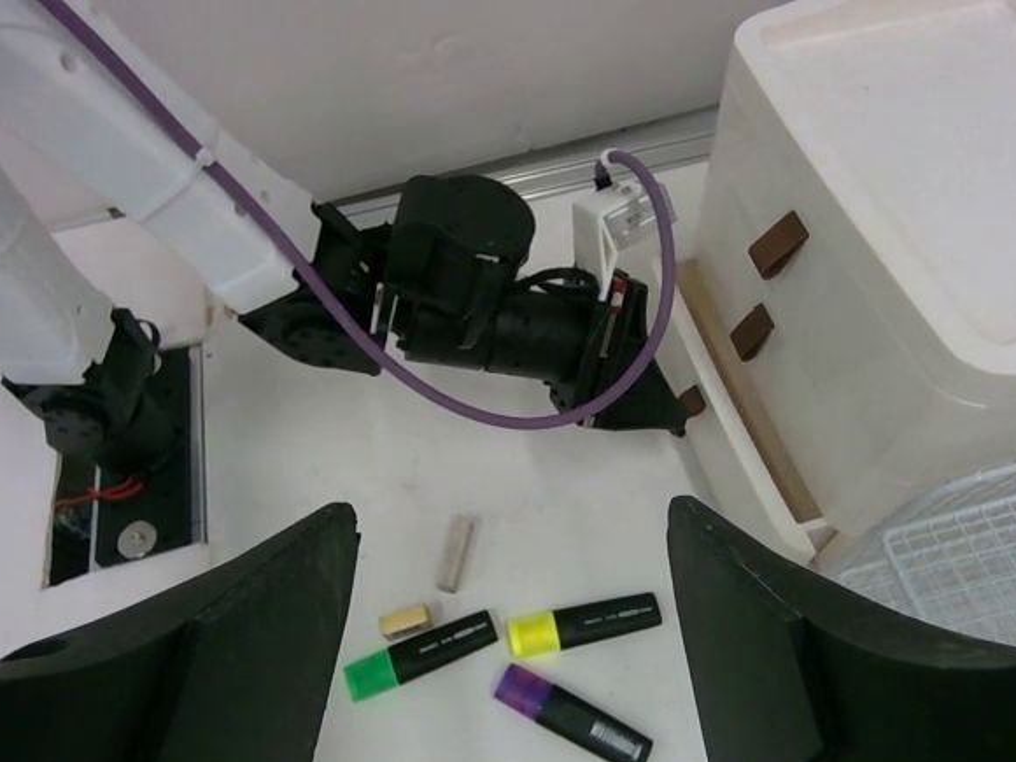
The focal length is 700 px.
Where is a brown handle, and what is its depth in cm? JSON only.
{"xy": [780, 244], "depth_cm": 37.1}
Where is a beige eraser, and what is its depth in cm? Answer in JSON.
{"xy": [410, 620], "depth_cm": 47.1}
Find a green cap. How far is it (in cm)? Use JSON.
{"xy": [370, 675], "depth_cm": 45.8}
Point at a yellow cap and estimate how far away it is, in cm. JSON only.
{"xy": [535, 635], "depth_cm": 46.7}
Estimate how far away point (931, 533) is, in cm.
49.5
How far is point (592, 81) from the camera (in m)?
0.761
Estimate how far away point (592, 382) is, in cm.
43.4
